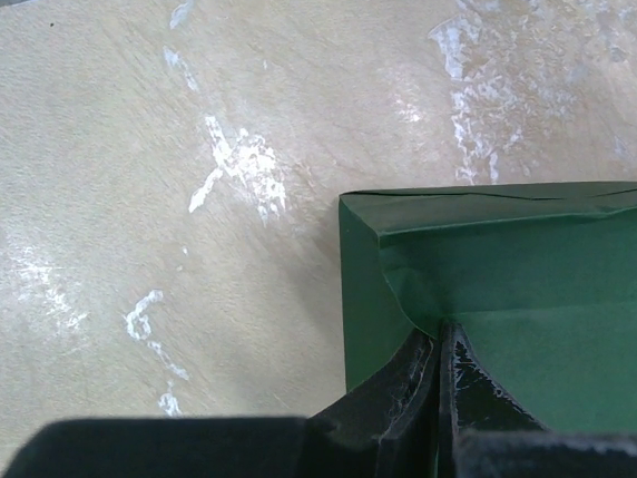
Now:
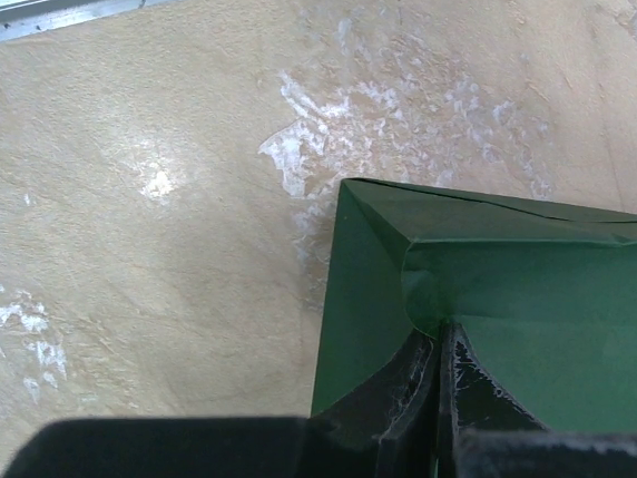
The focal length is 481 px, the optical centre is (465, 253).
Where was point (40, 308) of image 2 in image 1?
[269, 150]
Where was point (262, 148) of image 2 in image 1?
[430, 34]
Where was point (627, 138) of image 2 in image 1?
out of view
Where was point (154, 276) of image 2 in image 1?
[347, 134]
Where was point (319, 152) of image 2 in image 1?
[474, 40]
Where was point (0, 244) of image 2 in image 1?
[245, 96]
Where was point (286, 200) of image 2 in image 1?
[448, 79]
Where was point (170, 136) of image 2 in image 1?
[363, 19]
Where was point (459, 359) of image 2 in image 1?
on the gripper
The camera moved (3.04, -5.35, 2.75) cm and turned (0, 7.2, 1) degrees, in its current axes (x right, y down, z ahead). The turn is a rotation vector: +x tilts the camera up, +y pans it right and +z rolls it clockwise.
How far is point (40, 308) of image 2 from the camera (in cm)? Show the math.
In image 1: (269, 150)
Lens distortion: too large to triangulate
Depth ≈ 14.2 cm
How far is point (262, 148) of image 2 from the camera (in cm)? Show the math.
In image 1: (430, 34)
Lens distortion: small
Corrected for the turn = (430, 34) rotated by (0, -7.2, -1) degrees = (364, 31)
Parallax in y = 31 - 148 = -117 px
Pixels from centre = 31 - 253 = -222 px
Depth = (focal length · move down - pixels from centre · move ahead) / parallax = (481 · (-5.35) - (-222) · 2.75) / (-117) = (-2573.35 - (-610.5)) / (-117) = -1962.85 / (-117) = 16.8 cm
